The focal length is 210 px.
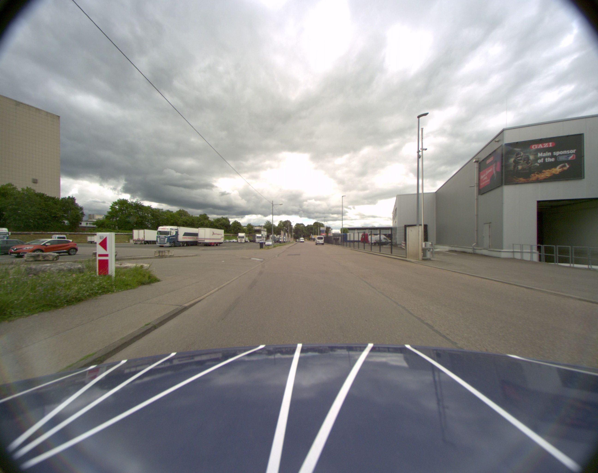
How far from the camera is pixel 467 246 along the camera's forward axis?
22.5 meters

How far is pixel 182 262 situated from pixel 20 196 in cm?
8335

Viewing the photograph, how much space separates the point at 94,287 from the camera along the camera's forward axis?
5.09 m

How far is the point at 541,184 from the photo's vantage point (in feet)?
48.1

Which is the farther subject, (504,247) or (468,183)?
(468,183)

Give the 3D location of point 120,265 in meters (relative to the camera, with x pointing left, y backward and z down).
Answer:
(5.79, -6.75, 0.86)

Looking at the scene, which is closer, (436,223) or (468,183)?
(468,183)

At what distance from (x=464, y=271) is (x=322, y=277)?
6.47m

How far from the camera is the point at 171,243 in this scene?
127ft

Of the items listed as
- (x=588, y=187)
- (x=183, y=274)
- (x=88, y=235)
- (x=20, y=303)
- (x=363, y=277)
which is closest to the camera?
(x=20, y=303)

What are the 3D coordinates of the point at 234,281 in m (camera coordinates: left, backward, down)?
(2.66, -8.50, 1.71)

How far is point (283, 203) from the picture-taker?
36.7m

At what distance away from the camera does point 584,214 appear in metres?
15.5

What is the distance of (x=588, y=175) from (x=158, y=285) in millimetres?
25397

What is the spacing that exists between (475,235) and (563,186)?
6851mm

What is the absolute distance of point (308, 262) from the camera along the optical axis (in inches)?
570

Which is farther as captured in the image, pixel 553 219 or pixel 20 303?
pixel 553 219

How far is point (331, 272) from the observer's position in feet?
32.7

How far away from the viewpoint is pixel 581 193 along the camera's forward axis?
45.6ft

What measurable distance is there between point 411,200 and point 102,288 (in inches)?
1631

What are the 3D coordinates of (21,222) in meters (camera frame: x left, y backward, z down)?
(77.34, -58.33, -4.59)

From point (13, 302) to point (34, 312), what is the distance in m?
0.34

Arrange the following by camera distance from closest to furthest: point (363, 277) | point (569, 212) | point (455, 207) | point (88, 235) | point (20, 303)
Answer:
point (20, 303), point (363, 277), point (569, 212), point (455, 207), point (88, 235)
